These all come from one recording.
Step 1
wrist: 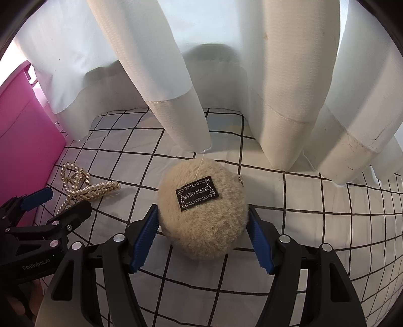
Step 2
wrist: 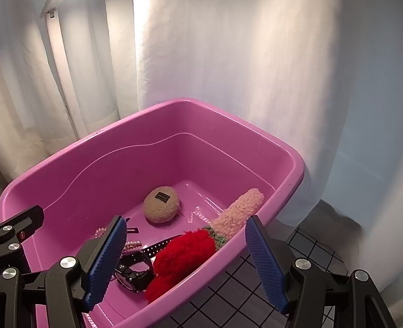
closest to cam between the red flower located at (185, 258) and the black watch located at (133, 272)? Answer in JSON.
{"value": "red flower"}
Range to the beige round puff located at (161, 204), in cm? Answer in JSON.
{"value_cm": 37.3}
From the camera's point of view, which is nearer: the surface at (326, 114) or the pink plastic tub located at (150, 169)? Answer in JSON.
{"value": "surface at (326, 114)"}
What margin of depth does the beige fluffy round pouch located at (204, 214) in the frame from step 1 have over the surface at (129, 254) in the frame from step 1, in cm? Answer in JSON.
{"value_cm": 2.2}
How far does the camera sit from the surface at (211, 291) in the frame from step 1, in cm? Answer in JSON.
{"value_cm": 9.7}
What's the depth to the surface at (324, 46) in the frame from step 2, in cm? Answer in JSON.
{"value_cm": 15.3}
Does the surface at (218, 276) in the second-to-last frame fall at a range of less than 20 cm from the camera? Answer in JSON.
{"value": true}
